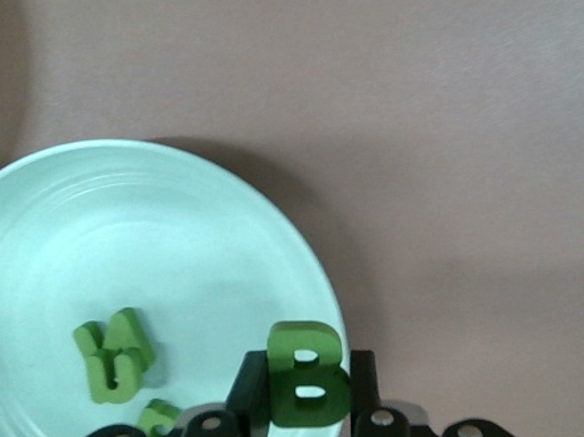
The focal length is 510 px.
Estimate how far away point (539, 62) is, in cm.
22.5
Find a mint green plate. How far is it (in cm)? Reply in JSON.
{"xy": [85, 231], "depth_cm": 24.3}
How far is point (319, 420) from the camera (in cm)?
15.0
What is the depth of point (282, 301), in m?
0.24
